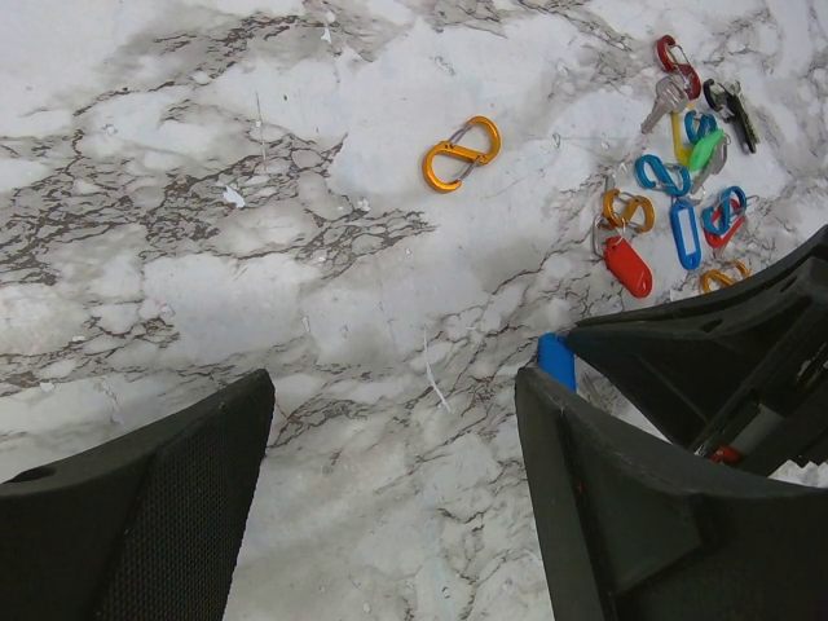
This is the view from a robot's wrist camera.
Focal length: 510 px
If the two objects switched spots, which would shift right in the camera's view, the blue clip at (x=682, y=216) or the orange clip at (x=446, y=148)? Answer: the orange clip
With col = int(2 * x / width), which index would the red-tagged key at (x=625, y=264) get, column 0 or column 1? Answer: column 1
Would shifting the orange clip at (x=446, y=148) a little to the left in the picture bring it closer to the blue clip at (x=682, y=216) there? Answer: no
